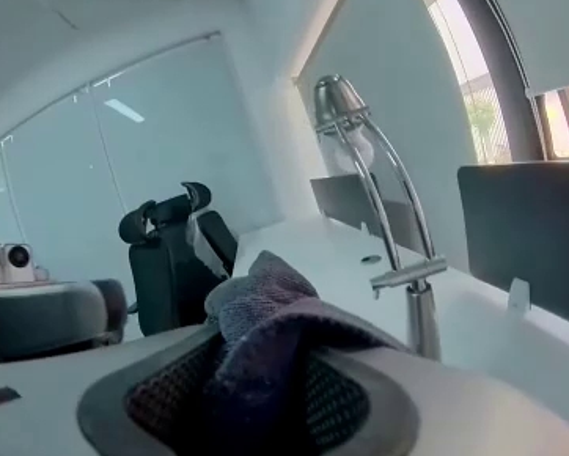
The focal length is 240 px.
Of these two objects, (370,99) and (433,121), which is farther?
(370,99)

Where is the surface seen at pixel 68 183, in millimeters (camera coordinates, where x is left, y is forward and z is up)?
(1852, 1538, 368)

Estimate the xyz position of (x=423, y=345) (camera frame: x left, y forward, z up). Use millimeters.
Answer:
(-111, 168, -93)

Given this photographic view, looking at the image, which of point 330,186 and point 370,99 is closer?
point 370,99

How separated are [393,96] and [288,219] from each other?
128.7cm

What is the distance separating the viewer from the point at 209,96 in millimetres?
1640

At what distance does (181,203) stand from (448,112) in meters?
1.581

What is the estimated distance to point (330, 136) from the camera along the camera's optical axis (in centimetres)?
24.1

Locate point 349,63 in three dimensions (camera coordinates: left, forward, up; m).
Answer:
(-0.304, 0.904, 0.716)

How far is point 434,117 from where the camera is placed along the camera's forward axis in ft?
1.996

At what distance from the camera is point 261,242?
1.408m

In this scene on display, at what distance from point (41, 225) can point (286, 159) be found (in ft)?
7.668

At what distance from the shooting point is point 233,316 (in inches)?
3.89

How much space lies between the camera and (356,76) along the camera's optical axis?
2.962 ft

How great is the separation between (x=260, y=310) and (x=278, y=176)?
5.899 ft

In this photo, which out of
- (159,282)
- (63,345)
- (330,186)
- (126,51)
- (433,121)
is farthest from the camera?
(126,51)

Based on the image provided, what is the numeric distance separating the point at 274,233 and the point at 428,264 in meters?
1.405

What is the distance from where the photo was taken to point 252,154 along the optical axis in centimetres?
177.9

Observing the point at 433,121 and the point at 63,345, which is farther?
the point at 433,121

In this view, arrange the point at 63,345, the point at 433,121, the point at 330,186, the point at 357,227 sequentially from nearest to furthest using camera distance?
the point at 63,345 < the point at 433,121 < the point at 357,227 < the point at 330,186

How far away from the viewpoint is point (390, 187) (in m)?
0.979

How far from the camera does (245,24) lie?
1.565m

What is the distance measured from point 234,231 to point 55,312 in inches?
71.38
